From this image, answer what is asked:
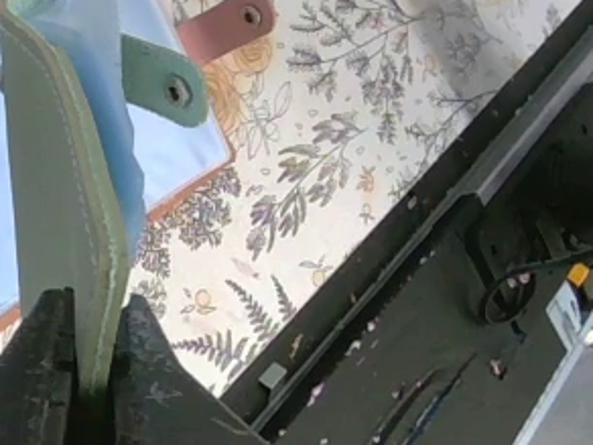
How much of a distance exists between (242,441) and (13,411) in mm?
24

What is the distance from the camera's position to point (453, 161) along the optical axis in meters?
0.527

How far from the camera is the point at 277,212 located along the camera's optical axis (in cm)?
41.5

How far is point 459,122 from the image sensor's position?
0.531m

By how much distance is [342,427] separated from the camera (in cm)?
42.5

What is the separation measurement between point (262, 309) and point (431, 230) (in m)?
0.137

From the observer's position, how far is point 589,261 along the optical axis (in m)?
0.599

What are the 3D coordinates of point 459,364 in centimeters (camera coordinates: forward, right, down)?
(49.4, 8.3, 7.5)

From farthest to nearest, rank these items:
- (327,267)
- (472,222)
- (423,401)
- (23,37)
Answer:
(472,222), (423,401), (327,267), (23,37)

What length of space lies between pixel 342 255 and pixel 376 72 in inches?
4.14

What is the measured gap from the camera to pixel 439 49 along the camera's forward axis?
1.732ft

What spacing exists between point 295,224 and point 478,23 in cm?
21.3

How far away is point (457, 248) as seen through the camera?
508mm

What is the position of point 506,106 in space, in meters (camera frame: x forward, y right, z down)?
(0.574, 0.124, -0.072)

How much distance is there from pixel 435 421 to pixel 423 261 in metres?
0.082

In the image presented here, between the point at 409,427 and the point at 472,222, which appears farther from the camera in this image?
the point at 472,222

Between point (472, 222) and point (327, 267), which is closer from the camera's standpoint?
point (327, 267)

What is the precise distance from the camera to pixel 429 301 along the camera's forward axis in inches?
19.04

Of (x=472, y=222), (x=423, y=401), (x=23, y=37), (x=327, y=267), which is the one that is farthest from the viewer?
(x=472, y=222)

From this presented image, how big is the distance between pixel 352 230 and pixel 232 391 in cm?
11.2

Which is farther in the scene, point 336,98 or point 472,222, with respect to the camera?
point 472,222

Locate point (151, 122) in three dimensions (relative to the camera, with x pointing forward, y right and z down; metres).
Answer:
(0.343, -0.058, -0.040)

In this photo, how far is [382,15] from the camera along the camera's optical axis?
49.3 centimetres
